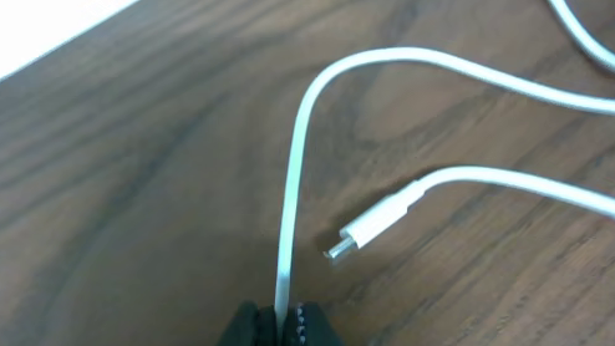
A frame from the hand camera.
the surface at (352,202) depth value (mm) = 118
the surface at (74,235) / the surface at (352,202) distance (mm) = 84
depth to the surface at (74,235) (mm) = 117
